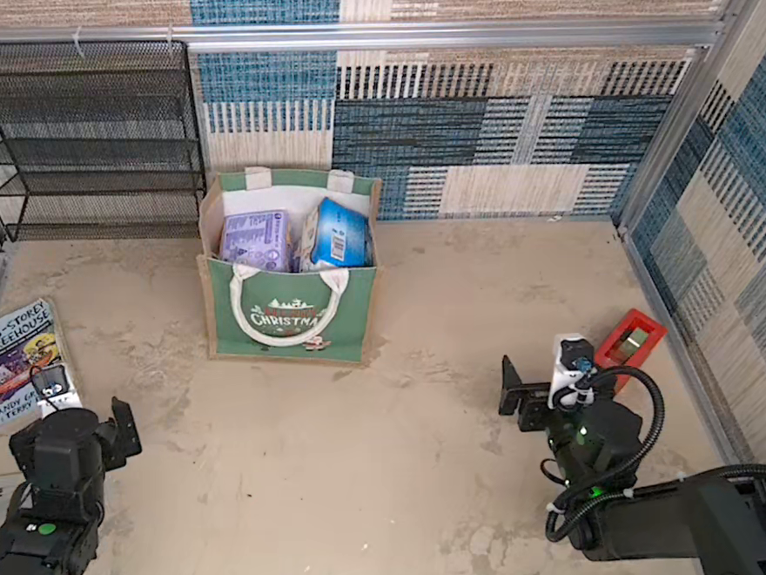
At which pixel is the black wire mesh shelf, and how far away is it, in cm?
(70, 138), 111.8 cm
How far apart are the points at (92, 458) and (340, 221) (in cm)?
47.9
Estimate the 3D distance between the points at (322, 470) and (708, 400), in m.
0.629
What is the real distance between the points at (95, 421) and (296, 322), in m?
0.370
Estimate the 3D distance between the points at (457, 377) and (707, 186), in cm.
49.5
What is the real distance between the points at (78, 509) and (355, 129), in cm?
74.9
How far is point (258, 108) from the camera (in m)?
1.082
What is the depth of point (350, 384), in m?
1.038
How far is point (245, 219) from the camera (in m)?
1.006
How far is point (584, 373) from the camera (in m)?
0.757
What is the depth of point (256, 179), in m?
0.991
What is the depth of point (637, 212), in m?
1.225
